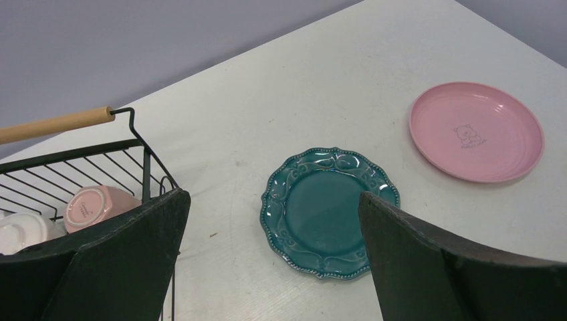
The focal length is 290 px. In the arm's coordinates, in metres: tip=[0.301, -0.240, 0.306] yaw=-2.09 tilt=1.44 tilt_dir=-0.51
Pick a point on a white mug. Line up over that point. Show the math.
White mug: pixel (21, 231)
Spot straight below the gripper: (295, 287)
Offset right in the picture ≈ -0.377 m
Offset up in the picture ≈ 0.062 m
Picture right, in the arm's axes = (cos(yaw), sin(yaw)) = (cos(-2.09), sin(-2.09)) = (-0.496, -0.868)
Picture up, in the arm's axes = (-sin(yaw), cos(yaw)) = (0.868, -0.496)
Move = offset right × picture right + offset up × picture up = -0.377 × (-0.496, -0.868) + 0.062 × (0.868, -0.496) = (0.241, 0.296) m
New position = tip + move = (0.301, -0.240) + (0.241, 0.296) = (0.542, 0.056) m
Distance to move = √(0.241² + 0.296²) = 0.382 m
Lined up before moving (within 0.02 m)? 0.382 ≥ 0.02, so no
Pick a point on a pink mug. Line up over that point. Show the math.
Pink mug: pixel (101, 204)
Spot straight below the gripper: (295, 287)
Offset right in the picture ≈ -0.223 m
Offset up in the picture ≈ 0.071 m
Picture right, in the arm's axes = (cos(yaw), sin(yaw)) = (cos(-2.09), sin(-2.09)) = (-0.496, -0.868)
Picture up, in the arm's axes = (-sin(yaw), cos(yaw)) = (0.868, -0.496)
Move = offset right × picture right + offset up × picture up = -0.223 × (-0.496, -0.868) + 0.071 × (0.868, -0.496) = (0.172, 0.158) m
New position = tip + move = (0.301, -0.240) + (0.172, 0.158) = (0.473, -0.082) m
Distance to move = √(0.172² + 0.158²) = 0.234 m
Lined up before moving (within 0.02 m)? 0.234 ≥ 0.02, so no
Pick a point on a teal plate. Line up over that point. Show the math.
Teal plate: pixel (327, 210)
Spot straight below the gripper: (295, 287)
Offset right in the picture ≈ 0.051 m
Offset up in the picture ≈ 0.106 m
Picture right, in the arm's axes = (cos(yaw), sin(yaw)) = (cos(-2.09), sin(-2.09)) = (-0.496, -0.868)
Picture up, in the arm's axes = (-sin(yaw), cos(yaw)) = (0.868, -0.496)
Move = offset right × picture right + offset up × picture up = 0.051 × (-0.496, -0.868) + 0.106 × (0.868, -0.496) = (0.067, -0.097) m
New position = tip + move = (0.301, -0.240) + (0.067, -0.097) = (0.368, -0.337) m
Distance to move = √(0.067² + (-0.097)²) = 0.118 m
Lined up before moving (within 0.02 m)? 0.118 ≥ 0.02, so no
